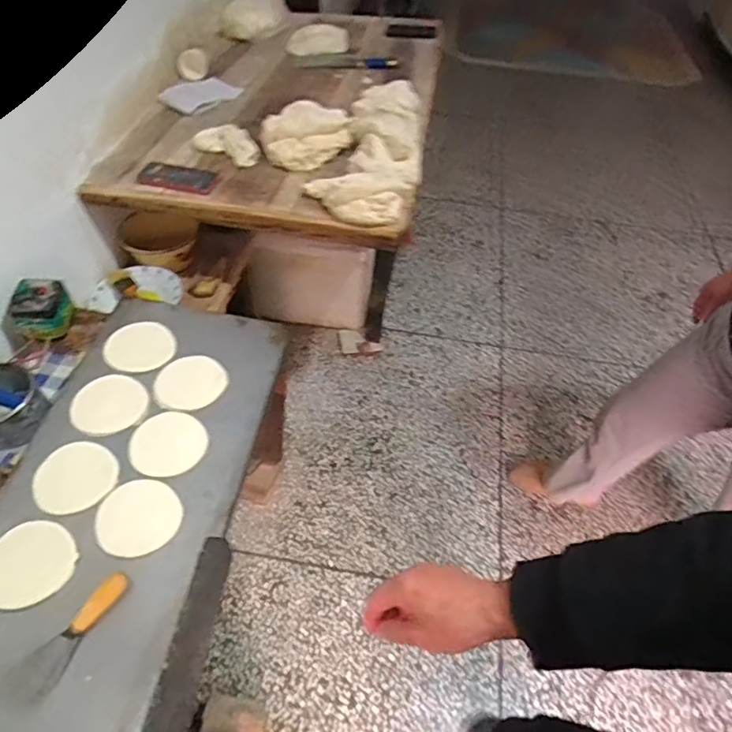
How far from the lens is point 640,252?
2233mm

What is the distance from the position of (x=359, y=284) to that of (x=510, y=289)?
2.179ft

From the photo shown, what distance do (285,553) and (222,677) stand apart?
12.30 inches

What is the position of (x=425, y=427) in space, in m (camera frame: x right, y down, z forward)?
(0.182, 0.187, 1.687)

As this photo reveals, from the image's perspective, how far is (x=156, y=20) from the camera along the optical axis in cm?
142.4

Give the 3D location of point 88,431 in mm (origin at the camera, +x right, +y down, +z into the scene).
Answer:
(-444, 106, 883)

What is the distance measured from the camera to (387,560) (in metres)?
1.42

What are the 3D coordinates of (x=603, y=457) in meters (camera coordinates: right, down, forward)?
(0.554, 0.213, 1.289)

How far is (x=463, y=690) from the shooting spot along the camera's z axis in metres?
1.24

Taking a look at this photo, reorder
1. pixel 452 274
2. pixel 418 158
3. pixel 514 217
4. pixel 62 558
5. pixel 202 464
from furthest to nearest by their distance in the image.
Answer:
pixel 514 217
pixel 452 274
pixel 418 158
pixel 202 464
pixel 62 558

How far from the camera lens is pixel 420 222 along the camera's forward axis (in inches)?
89.33

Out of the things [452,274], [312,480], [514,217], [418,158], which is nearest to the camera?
[418,158]

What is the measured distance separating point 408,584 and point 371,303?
1.42 meters

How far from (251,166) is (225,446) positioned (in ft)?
2.12

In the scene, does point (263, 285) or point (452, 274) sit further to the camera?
point (452, 274)

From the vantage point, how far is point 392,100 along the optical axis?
1.27 m

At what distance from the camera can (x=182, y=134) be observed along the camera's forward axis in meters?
1.30

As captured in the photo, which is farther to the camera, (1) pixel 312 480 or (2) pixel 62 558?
(1) pixel 312 480

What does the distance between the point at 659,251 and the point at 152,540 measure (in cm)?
223.5

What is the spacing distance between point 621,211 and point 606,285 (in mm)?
497

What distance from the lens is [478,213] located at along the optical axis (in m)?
2.37

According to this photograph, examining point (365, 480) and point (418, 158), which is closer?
point (418, 158)

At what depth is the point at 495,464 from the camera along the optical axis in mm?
1614
